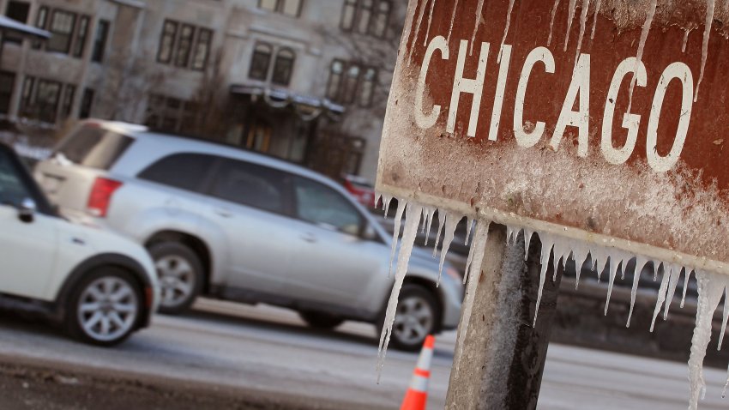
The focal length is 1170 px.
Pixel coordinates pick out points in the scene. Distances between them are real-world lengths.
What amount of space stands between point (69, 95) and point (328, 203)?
36616 mm

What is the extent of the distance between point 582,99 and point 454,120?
0.32 m

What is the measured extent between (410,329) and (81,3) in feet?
123

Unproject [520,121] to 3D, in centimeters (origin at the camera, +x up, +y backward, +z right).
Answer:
(17, -238, 32)

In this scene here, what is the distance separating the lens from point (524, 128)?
2371 millimetres

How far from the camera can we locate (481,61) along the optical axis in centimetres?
246

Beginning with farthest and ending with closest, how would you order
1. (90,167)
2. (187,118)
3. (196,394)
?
(187,118)
(90,167)
(196,394)

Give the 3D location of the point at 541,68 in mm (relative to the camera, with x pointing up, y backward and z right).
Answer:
(276, -2359, 357)

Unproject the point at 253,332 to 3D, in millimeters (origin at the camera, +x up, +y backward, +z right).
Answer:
(-1357, -12461, -1184)

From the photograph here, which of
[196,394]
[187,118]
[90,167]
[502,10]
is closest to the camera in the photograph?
[502,10]

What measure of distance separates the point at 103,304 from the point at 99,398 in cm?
173

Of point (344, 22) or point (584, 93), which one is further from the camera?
point (344, 22)

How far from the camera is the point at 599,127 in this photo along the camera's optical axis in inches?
88.7

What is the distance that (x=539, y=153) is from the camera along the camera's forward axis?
2338 mm

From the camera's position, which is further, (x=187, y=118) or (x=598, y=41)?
(x=187, y=118)

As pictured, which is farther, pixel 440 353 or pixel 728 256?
pixel 440 353

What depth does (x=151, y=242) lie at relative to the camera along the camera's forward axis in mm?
11938

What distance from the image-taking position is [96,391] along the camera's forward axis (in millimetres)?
7996

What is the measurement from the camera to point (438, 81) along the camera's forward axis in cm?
254

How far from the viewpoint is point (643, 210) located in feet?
7.09

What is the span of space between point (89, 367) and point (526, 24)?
6.85m

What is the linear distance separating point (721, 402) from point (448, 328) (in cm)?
362

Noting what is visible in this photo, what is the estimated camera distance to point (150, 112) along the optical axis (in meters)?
47.0
